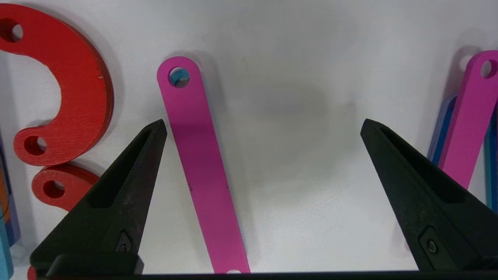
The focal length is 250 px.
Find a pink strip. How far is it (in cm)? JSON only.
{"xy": [200, 155], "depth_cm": 12.7}
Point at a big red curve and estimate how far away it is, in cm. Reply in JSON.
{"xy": [83, 89], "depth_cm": 11.4}
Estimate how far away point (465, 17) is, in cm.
13.4
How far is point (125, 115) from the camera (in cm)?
12.6
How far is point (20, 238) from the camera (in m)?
0.14
